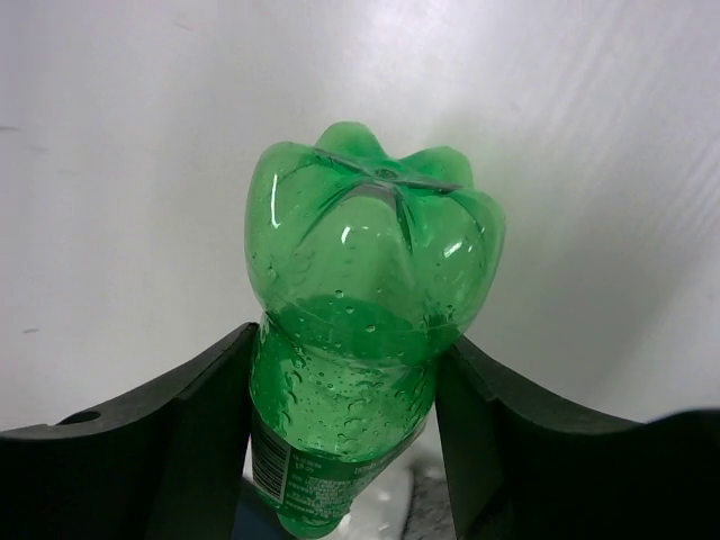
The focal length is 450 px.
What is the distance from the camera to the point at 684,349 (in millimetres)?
194

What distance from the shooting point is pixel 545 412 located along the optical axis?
0.073 meters

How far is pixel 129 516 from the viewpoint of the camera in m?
0.066

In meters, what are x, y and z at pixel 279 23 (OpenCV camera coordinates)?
(-0.037, -0.112, 0.197)

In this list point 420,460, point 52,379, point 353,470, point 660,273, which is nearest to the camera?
point 353,470

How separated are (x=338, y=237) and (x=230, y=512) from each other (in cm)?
7.5

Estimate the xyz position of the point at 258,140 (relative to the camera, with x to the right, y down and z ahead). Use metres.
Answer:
(-0.052, -0.066, 0.221)

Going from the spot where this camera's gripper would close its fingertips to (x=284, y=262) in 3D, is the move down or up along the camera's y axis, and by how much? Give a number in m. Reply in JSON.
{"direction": "up", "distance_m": 0.022}

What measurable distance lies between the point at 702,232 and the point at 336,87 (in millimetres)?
164

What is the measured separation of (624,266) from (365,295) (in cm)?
14.6

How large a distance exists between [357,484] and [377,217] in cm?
7.9

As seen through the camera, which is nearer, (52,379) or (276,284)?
(276,284)

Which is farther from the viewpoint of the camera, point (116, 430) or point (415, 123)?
point (415, 123)

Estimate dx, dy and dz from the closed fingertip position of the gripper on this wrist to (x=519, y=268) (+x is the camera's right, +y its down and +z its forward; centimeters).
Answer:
(7.7, -2.1, 5.5)

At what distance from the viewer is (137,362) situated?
311 millimetres

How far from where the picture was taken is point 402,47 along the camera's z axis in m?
0.185

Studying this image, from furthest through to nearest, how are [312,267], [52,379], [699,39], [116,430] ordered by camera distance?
[52,379], [699,39], [312,267], [116,430]

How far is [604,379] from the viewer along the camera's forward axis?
0.690ft

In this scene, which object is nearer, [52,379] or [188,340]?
[188,340]

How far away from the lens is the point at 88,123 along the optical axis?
0.817 ft

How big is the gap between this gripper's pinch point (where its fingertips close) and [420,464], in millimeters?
154

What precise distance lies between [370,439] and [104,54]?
0.786 feet

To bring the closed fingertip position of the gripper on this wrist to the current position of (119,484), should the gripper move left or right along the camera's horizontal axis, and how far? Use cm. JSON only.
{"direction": "left", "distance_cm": 2.9}

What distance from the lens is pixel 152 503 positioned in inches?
2.78

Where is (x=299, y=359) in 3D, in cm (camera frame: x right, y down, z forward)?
(-1.5, 2.1, 10.7)

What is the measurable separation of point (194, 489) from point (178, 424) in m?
0.017

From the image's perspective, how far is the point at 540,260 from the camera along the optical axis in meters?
0.200
